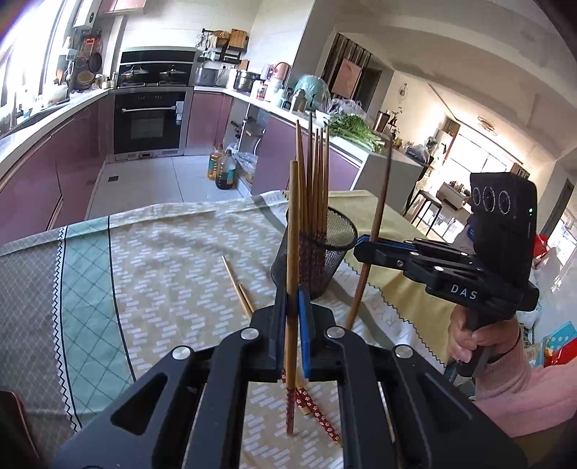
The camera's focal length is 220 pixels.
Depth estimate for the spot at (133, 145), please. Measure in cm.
173.5 cm.
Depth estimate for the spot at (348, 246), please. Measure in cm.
23.5 cm.
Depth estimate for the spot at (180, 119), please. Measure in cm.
187.5 cm.
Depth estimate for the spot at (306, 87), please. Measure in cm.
149.3 cm.
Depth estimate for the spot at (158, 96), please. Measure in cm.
156.8 cm.
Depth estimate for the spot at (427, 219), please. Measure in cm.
335.2 cm.
